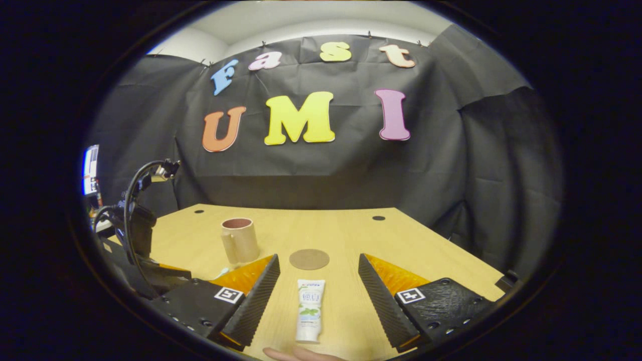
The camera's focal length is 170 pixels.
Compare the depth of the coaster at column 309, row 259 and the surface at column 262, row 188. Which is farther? the surface at column 262, row 188
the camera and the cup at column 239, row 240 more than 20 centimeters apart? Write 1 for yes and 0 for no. 1
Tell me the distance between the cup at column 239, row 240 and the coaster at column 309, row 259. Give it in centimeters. ~15.5 centimeters
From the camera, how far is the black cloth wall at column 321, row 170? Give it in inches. ~28.1 inches
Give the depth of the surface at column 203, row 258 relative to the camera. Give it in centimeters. ~26.3 centimeters
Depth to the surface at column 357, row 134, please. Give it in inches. ~26.7 inches
